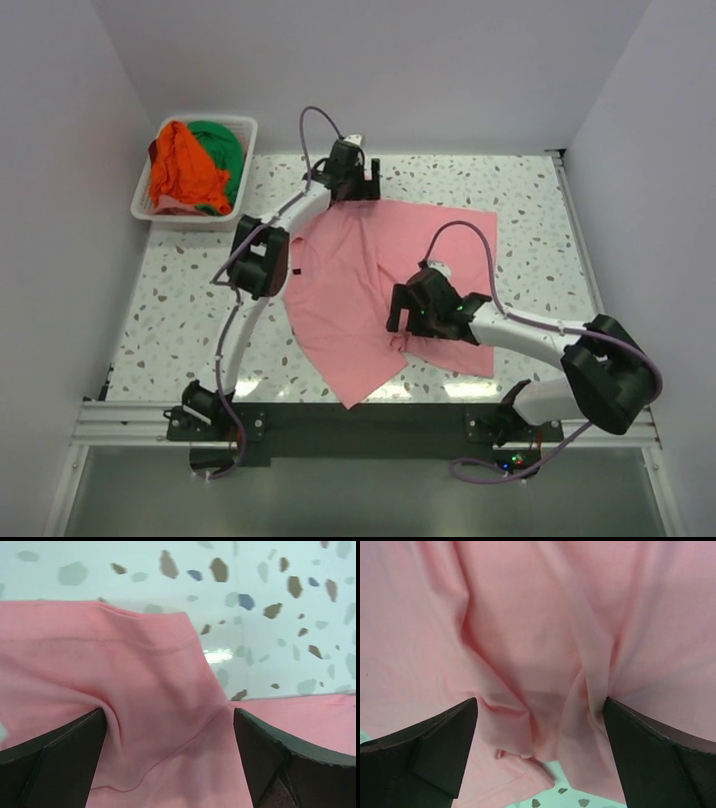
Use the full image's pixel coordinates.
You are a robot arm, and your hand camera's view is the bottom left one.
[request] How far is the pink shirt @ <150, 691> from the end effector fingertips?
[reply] 21 millimetres
